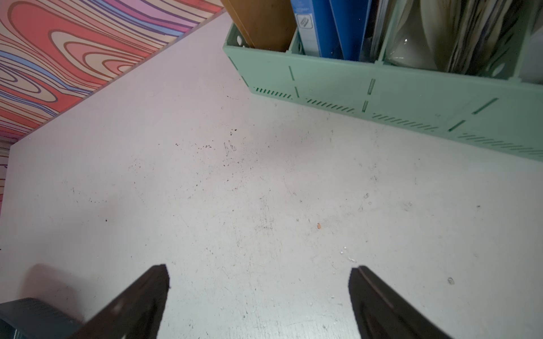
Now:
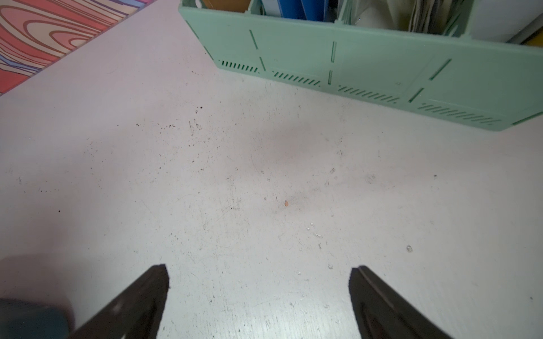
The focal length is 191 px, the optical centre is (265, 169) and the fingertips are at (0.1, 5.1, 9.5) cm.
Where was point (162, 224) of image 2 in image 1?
[198, 238]
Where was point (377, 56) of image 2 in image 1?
[417, 92]
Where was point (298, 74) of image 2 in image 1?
[331, 102]
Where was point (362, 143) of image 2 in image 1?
[397, 169]
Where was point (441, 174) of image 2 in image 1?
[485, 205]
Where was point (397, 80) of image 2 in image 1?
[437, 112]
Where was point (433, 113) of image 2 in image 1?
[475, 142]
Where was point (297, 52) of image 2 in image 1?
[333, 85]
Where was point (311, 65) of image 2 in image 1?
[347, 95]
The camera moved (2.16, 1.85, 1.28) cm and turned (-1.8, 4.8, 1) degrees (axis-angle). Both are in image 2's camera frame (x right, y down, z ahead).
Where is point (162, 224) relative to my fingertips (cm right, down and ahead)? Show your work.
Same point in image 1: (198, 238)
Lens distortion: small
With the camera's turn undone = (198, 238) rotated by (1.8, -4.8, -1) degrees = (182, 235)
Parallax in x = 182 - 162 = 20 px
Pixels from centre = 182 - 265 = -83 px
Depth = (focal length * move right - pixels from centre * move ahead) / parallax = (191 * 2.16 - (-83) * 1.28) / 20 = (412.56 - (-106.24)) / 20 = 518.8 / 20 = 25.9 cm
Right of the camera: about -13.9 cm
Down from the camera: about 7.0 cm
Offset = (right, down, depth) - fingertips = (-13.9, 7.0, 25.9) - (0.1, 5.1, 9.5) = (-14.0, 1.9, 16.4) cm
Between the fingers? no
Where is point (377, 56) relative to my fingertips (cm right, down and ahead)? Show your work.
Same point in image 1: (417, 92)
Lens distortion: small
With the camera's turn undone = (417, 92) rotated by (1.8, -4.8, -1) degrees = (393, 87)
Parallax in y = 87 - 56 = 31 px
Pixels from centre = 87 - 169 = -82 px
Depth = (focal length * move down - pixels from centre * move ahead) / parallax = (191 * 1.85 - (-82) * 1.28) / 31 = (353.35 - (-104.96)) / 31 = 458.31 / 31 = 14.8 cm
Right of the camera: about 8.8 cm
Down from the camera: about -8.2 cm
Offset = (right, down, depth) - fingertips = (8.8, -8.2, 14.8) - (0.1, 5.1, 9.5) = (8.7, -13.3, 5.3) cm
Between the fingers? no
